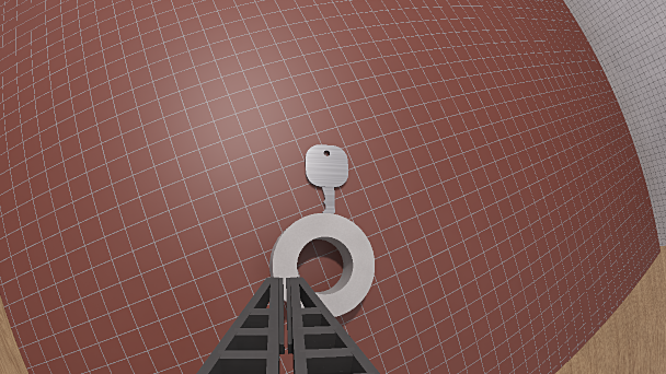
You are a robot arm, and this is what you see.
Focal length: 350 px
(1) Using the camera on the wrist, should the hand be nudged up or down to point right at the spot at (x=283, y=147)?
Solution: Up.
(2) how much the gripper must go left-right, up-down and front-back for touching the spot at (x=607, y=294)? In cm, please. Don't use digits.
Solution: Thirty-three centimetres to the right; eleven centimetres down; nine centimetres forward.
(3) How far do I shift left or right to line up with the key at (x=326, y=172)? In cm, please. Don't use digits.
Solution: Three centimetres to the right.
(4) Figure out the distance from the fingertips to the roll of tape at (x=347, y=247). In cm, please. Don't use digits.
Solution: Nine centimetres.
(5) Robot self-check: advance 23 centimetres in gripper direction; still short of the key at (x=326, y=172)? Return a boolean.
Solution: False
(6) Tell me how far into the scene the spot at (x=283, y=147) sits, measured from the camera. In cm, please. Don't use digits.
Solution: Twenty-one centimetres.
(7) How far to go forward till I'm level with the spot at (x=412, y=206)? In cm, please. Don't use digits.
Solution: Eleven centimetres.
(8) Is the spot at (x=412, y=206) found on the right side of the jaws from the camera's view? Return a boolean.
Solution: True
